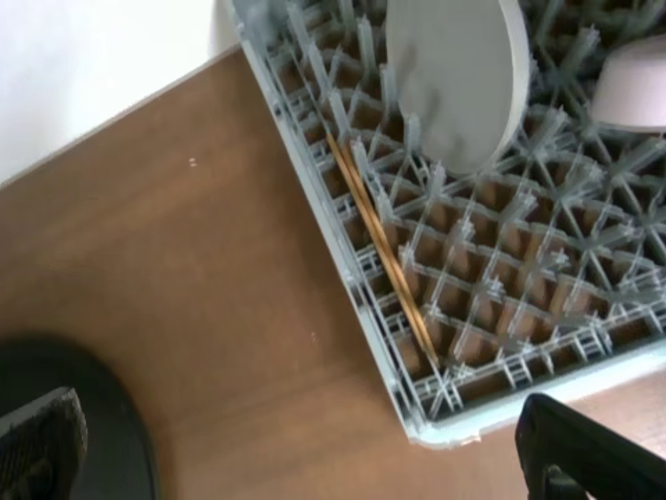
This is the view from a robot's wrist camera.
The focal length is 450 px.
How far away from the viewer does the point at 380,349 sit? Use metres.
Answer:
The camera is 0.443 m from the point at 380,349.
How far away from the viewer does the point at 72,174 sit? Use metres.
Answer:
The camera is 0.560 m from the point at 72,174.
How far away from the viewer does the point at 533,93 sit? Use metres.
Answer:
The camera is 0.467 m from the point at 533,93.
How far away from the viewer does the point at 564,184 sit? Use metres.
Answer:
The camera is 0.455 m from the point at 564,184.
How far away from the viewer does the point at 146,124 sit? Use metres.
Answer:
The camera is 0.554 m from the point at 146,124.
